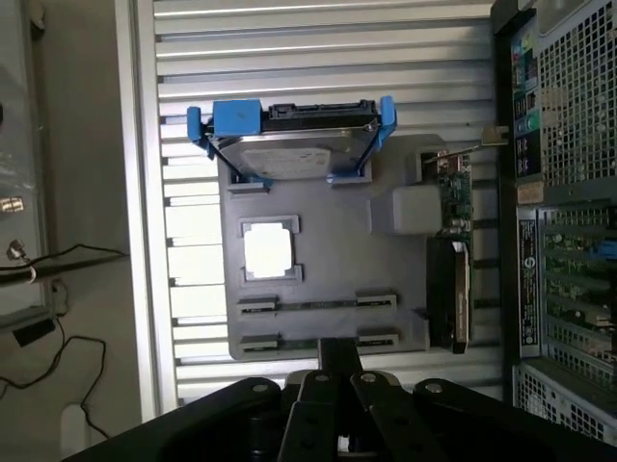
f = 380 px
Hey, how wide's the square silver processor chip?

around 1.7 inches

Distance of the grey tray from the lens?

around 14.3 inches

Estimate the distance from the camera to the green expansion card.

around 12.0 inches

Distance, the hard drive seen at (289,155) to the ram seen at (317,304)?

around 6.3 inches

